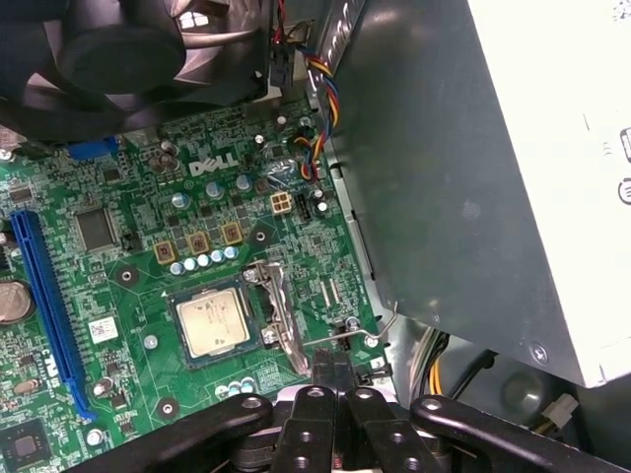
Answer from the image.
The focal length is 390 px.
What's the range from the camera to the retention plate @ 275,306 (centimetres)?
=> 21.9 centimetres
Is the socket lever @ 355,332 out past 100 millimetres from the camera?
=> yes
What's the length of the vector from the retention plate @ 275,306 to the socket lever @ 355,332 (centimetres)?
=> 4.8 centimetres
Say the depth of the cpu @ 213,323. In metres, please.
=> 0.210 metres
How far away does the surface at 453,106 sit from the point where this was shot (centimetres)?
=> 10.8 centimetres
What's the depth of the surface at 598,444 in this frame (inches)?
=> 9.3 inches
